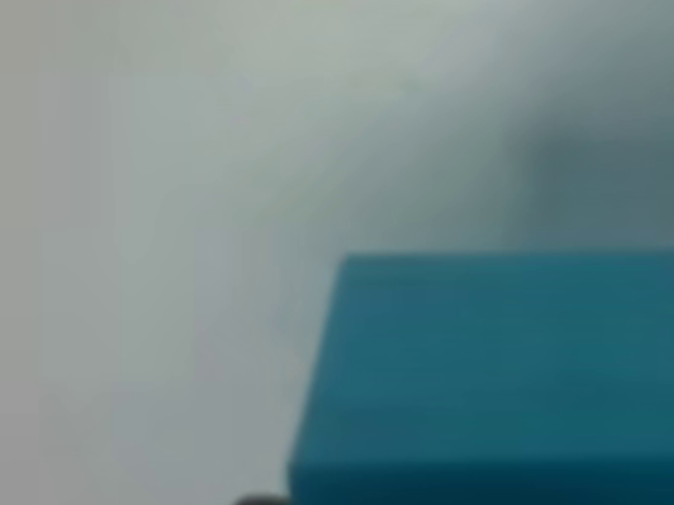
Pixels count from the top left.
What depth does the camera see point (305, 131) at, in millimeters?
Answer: 185 millimeters, roughly.
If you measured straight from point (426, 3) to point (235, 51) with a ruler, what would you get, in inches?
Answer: About 1.0 inches, straight-line.
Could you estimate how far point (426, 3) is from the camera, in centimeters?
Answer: 17.7 centimeters from the camera.
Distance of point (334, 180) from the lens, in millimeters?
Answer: 186 millimeters from the camera.
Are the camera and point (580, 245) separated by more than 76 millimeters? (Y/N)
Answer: Y
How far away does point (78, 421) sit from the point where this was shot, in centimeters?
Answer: Its depth is about 20.2 centimeters.
